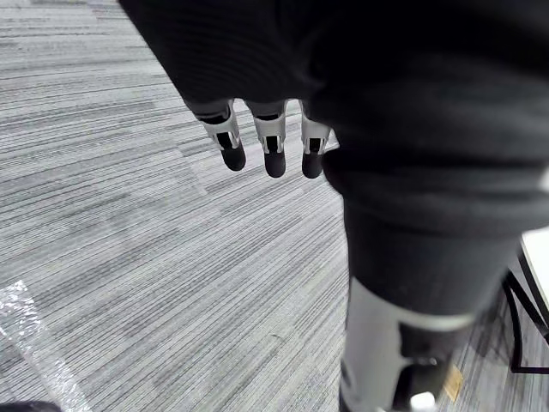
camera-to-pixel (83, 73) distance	59.9 centimetres
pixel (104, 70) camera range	62.3 centimetres
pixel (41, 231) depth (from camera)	46.1 centimetres
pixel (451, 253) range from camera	6.2 centimetres
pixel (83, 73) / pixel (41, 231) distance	38.2 centimetres
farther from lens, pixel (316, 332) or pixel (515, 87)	Pixel (316, 332)
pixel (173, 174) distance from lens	60.6 centimetres
